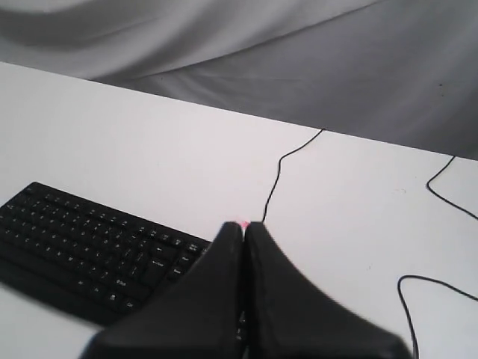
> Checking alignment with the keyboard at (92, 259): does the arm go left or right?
left
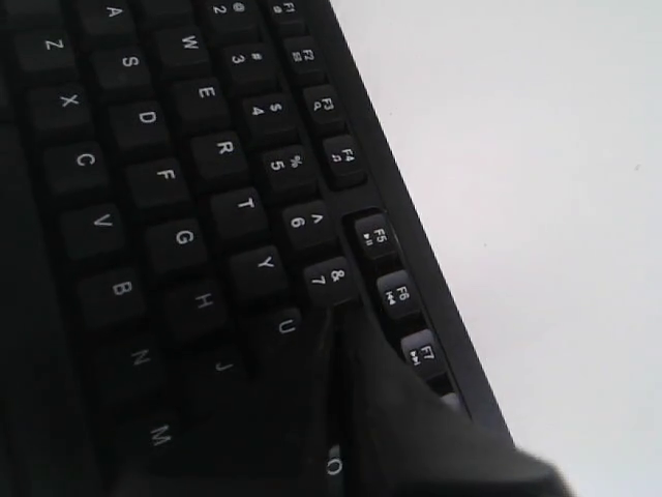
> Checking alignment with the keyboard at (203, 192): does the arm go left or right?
left
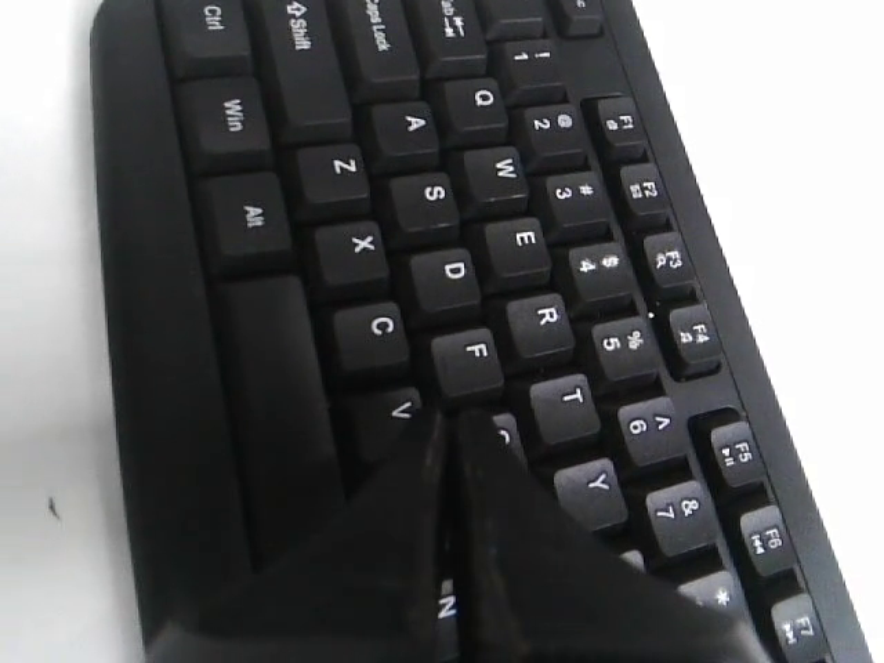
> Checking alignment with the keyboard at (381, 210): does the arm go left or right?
left
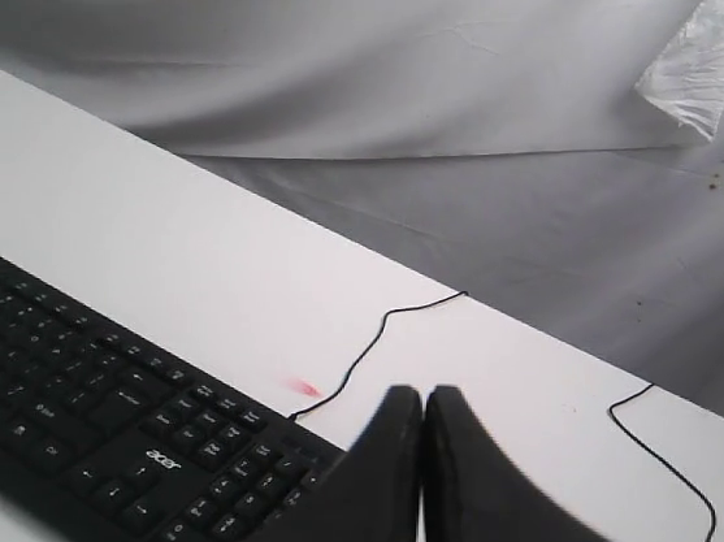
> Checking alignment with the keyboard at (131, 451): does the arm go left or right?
left
